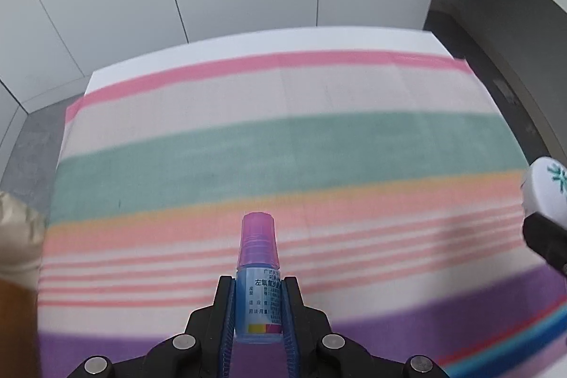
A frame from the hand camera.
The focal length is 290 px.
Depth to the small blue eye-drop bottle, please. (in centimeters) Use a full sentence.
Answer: The distance between the lens and the small blue eye-drop bottle is 11.4 cm.
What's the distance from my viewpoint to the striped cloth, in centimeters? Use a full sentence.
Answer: The striped cloth appears at a camera distance of 24.7 cm.
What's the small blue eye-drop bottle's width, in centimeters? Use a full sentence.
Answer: Edge to edge, the small blue eye-drop bottle spans 1.8 cm.
